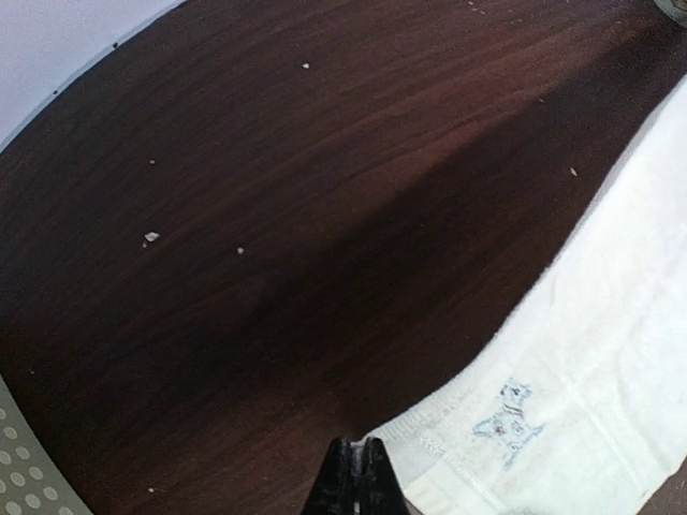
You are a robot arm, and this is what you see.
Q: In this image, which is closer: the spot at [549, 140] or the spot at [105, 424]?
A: the spot at [105, 424]
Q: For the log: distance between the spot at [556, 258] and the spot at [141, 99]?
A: about 28 centimetres
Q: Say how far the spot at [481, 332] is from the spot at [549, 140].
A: about 13 centimetres
